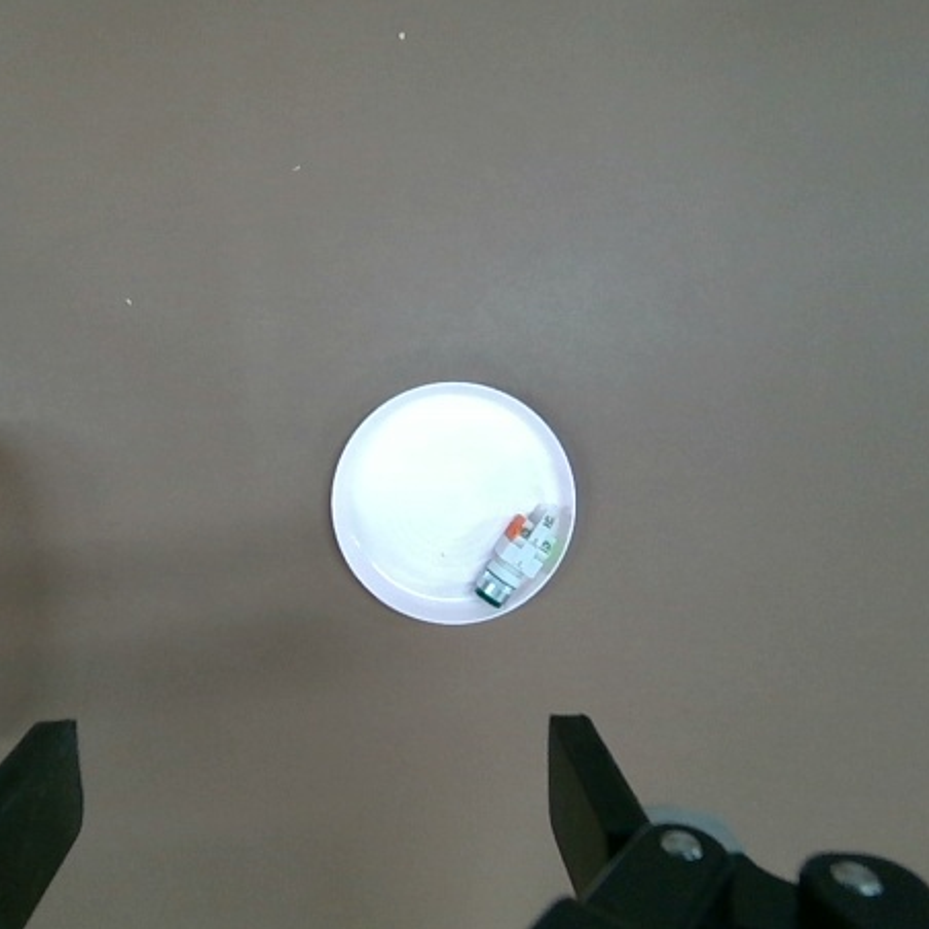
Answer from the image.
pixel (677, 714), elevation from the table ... 0 mm
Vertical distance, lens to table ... 621 mm
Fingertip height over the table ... 460 mm
